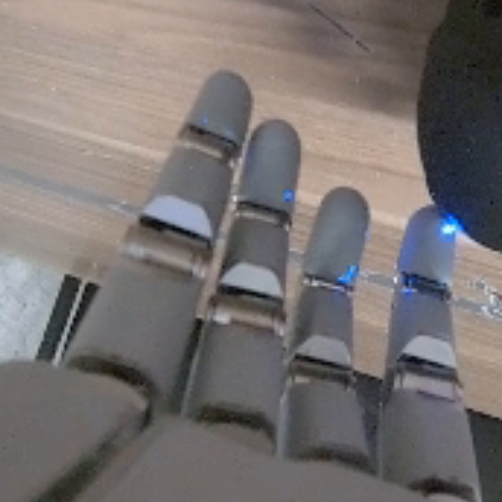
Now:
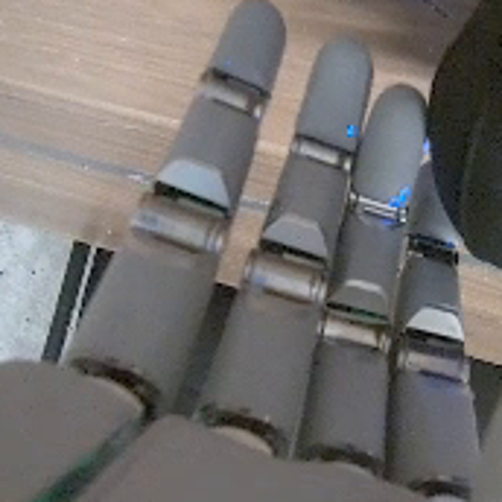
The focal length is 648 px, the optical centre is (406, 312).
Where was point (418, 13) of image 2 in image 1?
[343, 46]
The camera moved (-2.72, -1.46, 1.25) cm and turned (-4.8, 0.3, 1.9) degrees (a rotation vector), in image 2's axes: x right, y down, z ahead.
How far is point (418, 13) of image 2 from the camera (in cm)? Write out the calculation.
Match in image 1: (343, 46)
Lens distortion: small, but non-square pixels can throw off triangulation
Estimated depth ≈ 18.3 cm
